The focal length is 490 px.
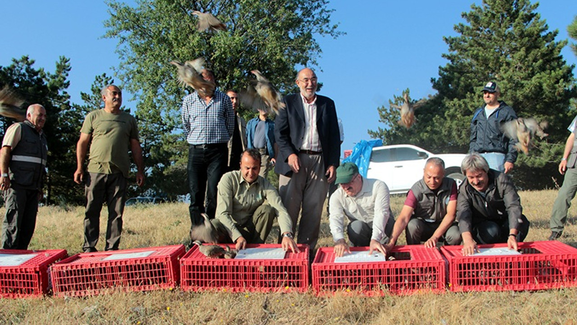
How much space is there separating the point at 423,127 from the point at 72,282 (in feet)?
70.0

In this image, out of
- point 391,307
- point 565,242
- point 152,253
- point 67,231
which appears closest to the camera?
point 391,307

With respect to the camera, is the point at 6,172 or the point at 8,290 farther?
the point at 6,172

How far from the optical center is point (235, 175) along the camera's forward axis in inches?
183

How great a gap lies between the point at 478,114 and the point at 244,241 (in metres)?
3.14

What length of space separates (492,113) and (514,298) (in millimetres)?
2562

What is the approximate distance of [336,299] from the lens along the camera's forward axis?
337 centimetres

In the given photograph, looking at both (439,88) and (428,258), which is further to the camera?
(439,88)

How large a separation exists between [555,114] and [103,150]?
20.8 m

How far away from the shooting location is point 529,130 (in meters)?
5.34

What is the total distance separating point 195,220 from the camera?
5.41 metres

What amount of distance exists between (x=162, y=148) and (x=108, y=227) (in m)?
24.4

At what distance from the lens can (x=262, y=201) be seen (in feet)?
15.4

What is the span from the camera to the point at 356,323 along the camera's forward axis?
3096 mm

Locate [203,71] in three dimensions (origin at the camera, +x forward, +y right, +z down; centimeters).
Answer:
(548, -94, -101)

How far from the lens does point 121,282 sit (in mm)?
3697

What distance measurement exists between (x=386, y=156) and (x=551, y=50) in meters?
12.0

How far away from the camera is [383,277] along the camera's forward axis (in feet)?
11.6

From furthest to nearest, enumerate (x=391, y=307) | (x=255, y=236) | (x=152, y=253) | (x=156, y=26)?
1. (x=156, y=26)
2. (x=255, y=236)
3. (x=152, y=253)
4. (x=391, y=307)

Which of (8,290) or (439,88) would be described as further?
(439,88)

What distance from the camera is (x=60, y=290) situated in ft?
12.3

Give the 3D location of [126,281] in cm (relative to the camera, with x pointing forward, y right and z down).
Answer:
(371, -121, 90)

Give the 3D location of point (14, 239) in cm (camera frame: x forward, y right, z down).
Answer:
(511, -283, 80)
